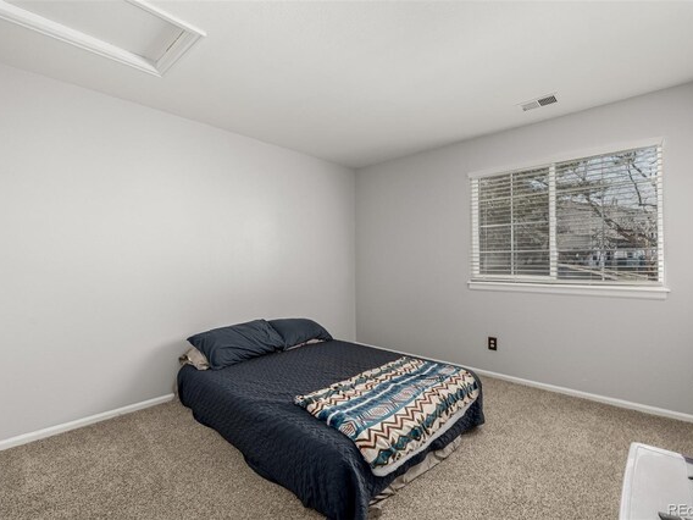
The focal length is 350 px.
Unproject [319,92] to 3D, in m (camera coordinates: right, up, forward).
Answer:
(-0.20, 1.26, 2.67)

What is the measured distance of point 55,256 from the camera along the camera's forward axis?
8.30 feet

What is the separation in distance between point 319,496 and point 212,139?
3.04 meters

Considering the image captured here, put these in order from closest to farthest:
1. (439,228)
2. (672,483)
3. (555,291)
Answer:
(672,483) < (555,291) < (439,228)

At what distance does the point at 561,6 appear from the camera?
1.76 meters

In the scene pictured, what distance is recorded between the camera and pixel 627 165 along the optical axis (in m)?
2.74

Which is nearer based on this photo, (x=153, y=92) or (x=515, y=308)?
(x=153, y=92)

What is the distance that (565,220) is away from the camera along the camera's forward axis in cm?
306

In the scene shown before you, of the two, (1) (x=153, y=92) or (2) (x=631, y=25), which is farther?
(1) (x=153, y=92)

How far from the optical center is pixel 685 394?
2494 millimetres

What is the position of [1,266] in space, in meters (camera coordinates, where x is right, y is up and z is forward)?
(-2.22, -0.04, 2.34)

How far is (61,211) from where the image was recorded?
2.56 m

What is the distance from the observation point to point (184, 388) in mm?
2810

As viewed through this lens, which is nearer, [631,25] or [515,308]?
[631,25]

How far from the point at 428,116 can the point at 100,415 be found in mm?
3546

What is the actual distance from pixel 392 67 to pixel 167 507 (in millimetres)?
2801

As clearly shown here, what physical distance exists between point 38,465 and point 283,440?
1550mm

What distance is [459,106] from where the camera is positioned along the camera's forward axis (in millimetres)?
2876

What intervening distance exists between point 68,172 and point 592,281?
4150 millimetres

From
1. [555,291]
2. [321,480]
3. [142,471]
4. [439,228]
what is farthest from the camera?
[439,228]

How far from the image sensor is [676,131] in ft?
8.24

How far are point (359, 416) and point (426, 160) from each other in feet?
9.99

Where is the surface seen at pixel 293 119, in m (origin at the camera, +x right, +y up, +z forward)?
(-0.47, 1.26, 3.17)
